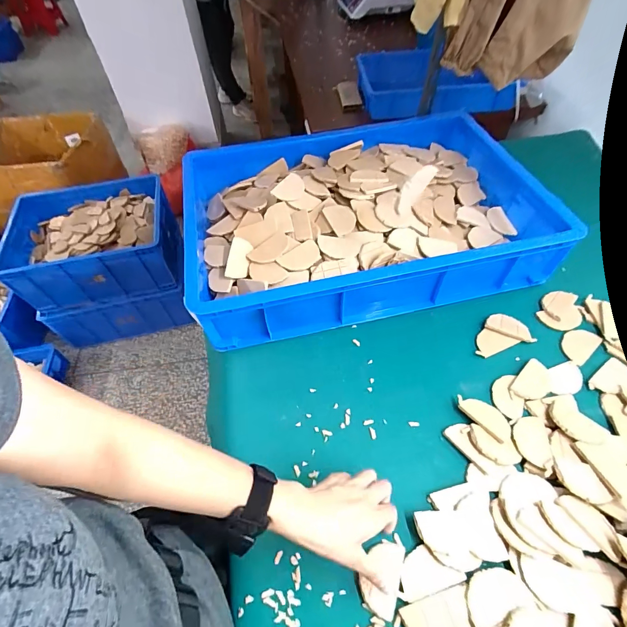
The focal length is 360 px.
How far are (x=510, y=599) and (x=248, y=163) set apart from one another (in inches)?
31.61

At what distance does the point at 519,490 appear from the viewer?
0.44m

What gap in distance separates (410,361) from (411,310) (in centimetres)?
9.1

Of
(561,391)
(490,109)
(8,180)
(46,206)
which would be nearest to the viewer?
(561,391)

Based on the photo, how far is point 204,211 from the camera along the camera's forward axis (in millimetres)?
732

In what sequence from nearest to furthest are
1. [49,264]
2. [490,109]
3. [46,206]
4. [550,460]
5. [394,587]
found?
[394,587] < [550,460] < [490,109] < [49,264] < [46,206]

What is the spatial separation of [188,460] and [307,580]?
0.712 feet

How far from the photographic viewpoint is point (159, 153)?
6.016ft

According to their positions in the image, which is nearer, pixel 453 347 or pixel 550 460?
pixel 550 460

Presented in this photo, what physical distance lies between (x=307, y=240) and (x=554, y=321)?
424 mm

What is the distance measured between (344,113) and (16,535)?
123.4 cm

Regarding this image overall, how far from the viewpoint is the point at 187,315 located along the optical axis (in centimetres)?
149.2

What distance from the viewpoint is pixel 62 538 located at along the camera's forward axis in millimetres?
160

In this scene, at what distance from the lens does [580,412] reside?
0.50 m

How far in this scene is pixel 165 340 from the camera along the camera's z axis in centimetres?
151.2

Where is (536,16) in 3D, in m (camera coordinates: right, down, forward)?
(0.307, -0.410, 0.500)

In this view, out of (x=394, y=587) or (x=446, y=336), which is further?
(x=446, y=336)

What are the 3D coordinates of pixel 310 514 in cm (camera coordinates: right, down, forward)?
(-0.3, 19.2, 34.7)

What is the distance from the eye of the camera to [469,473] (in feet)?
1.51

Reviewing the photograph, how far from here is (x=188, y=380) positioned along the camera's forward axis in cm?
138.0

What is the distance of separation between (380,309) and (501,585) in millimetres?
378

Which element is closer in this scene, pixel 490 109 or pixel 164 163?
pixel 490 109

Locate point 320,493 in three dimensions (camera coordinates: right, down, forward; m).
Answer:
(0.008, 0.184, 0.370)
